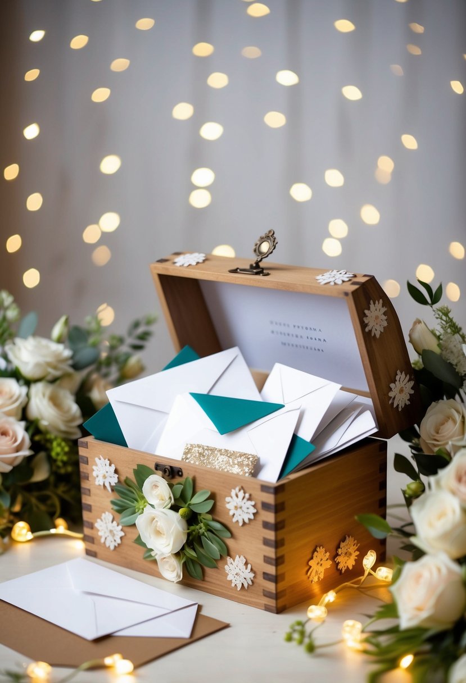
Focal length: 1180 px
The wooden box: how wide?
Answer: 331mm
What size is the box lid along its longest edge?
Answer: 299mm
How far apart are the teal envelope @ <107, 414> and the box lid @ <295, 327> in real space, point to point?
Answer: 228mm
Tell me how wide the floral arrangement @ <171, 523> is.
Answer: 124mm
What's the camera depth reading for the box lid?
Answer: 1295mm
